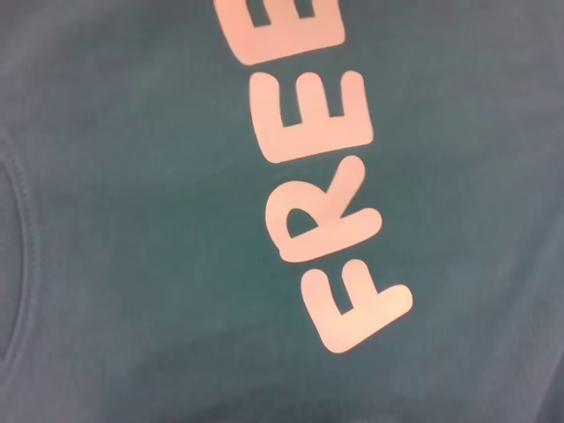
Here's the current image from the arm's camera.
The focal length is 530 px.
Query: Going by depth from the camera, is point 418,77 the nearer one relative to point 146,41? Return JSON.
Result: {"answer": false}
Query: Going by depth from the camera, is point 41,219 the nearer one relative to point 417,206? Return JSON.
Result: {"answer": true}
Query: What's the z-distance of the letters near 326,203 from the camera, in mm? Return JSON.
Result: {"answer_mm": 211}
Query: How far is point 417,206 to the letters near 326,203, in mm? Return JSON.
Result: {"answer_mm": 45}
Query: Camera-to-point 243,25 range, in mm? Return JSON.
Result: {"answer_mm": 204}
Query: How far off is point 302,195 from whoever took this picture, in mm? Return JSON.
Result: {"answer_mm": 207}
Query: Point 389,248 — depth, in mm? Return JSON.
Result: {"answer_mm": 222}
